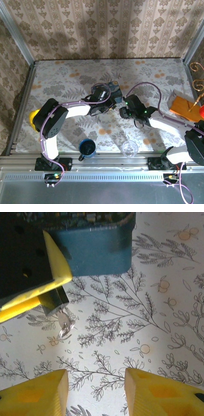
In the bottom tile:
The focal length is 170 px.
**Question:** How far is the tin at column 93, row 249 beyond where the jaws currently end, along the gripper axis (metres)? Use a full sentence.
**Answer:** Along the gripper's pointing direction, the tin at column 93, row 249 lies ahead of the fingertips by 0.07 metres.

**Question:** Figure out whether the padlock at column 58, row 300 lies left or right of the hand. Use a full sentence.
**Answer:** In the photo, the padlock at column 58, row 300 is found to the left of the gripper.

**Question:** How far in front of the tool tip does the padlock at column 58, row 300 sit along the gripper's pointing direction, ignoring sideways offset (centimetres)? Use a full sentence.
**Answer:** In the pointing direction, the distance still to close between the jaws and the padlock at column 58, row 300 is 5 centimetres.

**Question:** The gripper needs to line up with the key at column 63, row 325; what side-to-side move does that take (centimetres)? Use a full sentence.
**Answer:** The TCP must translate sideways to align with the key at column 63, row 325, by 3 centimetres left.

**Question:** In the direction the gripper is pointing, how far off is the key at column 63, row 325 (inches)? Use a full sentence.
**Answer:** The gripper's remaining advance to be level with the key at column 63, row 325 is 4 inches.

